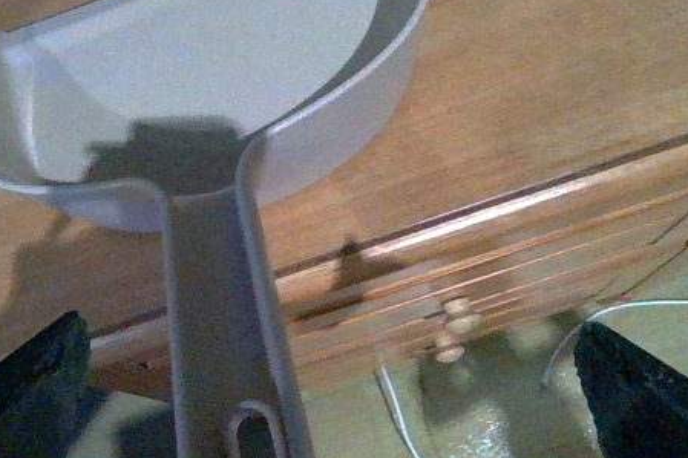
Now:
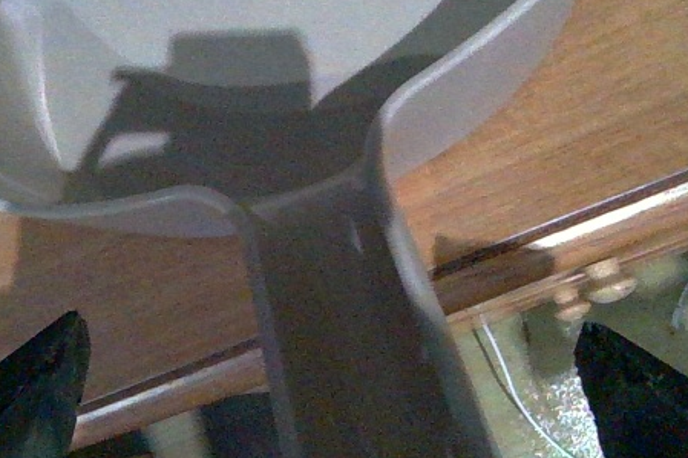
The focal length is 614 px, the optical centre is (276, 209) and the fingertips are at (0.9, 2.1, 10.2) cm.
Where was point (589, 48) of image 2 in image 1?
[412, 126]
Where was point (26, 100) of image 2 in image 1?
[18, 120]
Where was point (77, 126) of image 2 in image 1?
[53, 144]
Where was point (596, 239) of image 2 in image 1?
[410, 250]
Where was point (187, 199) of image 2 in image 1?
[130, 186]
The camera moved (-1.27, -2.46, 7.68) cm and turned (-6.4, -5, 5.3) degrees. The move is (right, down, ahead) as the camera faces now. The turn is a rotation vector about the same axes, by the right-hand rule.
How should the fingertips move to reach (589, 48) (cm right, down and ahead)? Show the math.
In image 1: (412, 126)
Lens distortion: small
Corrected for the turn = (412, 126) rotated by (6.4, 5, -5.3) degrees = (461, 37)
Parallax in x = 461 - 589 = -128 px
Pixels from centre = 461 - 276 = 185 px
Depth = (focal length * move right - pixels from centre * move ahead) / parallax = (614 * (-1.27) - 185 * 7.68) / (-128) = (-779.78 - 1420.8) / (-128) = -2200.58 / (-128) = 17.2 cm
Right of the camera ~ 8.9 cm
Down from the camera ~ -4.6 cm
From the fingertips = (right, down, depth) - fingertips = (8.9, -4.6, 17.2) - (0.9, 2.1, 10.2) = (8.0, -6.7, 7.0) cm
Between the fingers? no
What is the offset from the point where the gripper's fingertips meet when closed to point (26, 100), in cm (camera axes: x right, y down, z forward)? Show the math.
In image 1: (18, 120)
Lens distortion: small
Corrected for the turn = (18, 120) rotated by (6.4, 5, -5.3) degrees = (64, 74)
Parallax in x = 64 - 26 = 38 px
Pixels from centre = 64 - 276 = -212 px
Depth = (focal length * move right - pixels from centre * move ahead) / parallax = (614 * (-1.27) - (-212) * 7.68) / 38 = (-779.78 - (-1628.16)) / 38 = 848.38 / 38 = 22.3 cm
Right of the camera = (x - centre x) * depth / focal length = (26 - 276) * 22.3 / 614 = -9.1 cm
Down from the camera = (y - centre y) * depth / focal length = (100 - 209) * 22.3 / 614 = -4.0 cm
From the fingertips = (right, down, depth) - fingertips = (-9.1, -4.0, 22.3) - (0.9, 2.1, 10.2) = (-10.0, -6.1, 12.1) cm
Between the fingers? no
